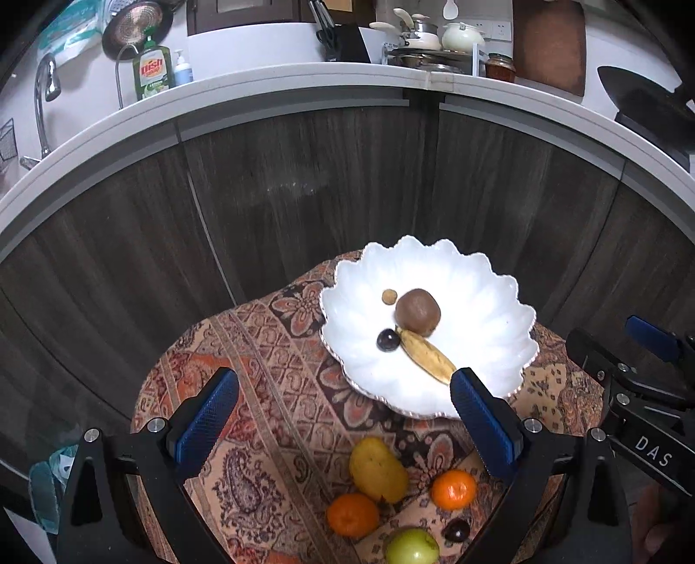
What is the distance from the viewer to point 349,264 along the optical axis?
1.237 ft

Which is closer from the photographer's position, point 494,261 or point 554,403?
point 554,403

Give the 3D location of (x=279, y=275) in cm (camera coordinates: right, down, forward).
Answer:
(-12.0, -3.5, 48.8)

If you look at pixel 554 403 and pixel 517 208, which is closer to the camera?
pixel 554 403

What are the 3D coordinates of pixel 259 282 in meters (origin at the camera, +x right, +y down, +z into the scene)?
(-0.155, -0.022, 0.469)

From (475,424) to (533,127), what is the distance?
16.66 inches

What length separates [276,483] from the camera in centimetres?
22.4

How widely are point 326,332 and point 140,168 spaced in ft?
1.05

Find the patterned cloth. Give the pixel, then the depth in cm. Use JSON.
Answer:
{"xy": [269, 372], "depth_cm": 32.5}

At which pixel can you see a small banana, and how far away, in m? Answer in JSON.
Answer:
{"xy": [428, 356], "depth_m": 0.299}

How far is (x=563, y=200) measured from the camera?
11.18 inches

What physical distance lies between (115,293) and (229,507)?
344 millimetres

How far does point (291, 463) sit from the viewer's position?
24.3 cm

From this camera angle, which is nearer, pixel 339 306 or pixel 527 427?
pixel 527 427

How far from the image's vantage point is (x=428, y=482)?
8.73 inches

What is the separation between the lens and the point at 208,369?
12.77 inches

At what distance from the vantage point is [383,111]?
387mm

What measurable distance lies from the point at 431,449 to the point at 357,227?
41.7 centimetres

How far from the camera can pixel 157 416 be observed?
265 mm

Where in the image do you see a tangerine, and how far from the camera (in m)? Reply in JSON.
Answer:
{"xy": [454, 489], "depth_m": 0.187}

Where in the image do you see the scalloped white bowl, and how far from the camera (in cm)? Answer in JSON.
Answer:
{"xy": [499, 303], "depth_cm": 34.5}

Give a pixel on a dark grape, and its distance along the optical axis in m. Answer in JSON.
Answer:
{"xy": [388, 340], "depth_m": 0.329}

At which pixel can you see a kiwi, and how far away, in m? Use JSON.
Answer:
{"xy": [418, 312], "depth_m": 0.329}
